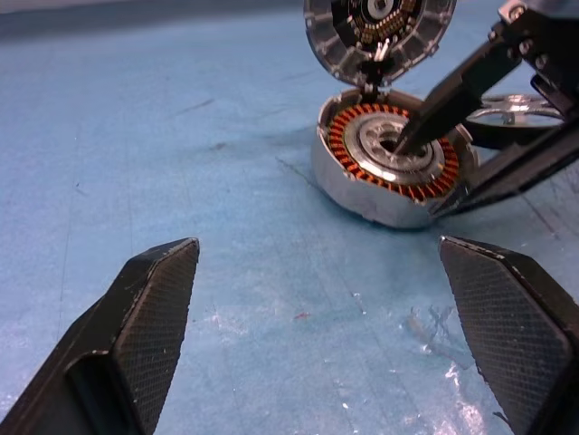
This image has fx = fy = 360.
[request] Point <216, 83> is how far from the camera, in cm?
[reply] about 30.8 centimeters
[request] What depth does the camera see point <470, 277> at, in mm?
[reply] about 90 millimeters
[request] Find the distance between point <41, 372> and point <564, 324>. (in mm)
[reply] about 88 millimeters
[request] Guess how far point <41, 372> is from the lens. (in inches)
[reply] about 2.2 inches
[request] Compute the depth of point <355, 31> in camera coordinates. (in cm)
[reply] about 18.9 centimeters
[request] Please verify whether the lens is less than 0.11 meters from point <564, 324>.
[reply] yep
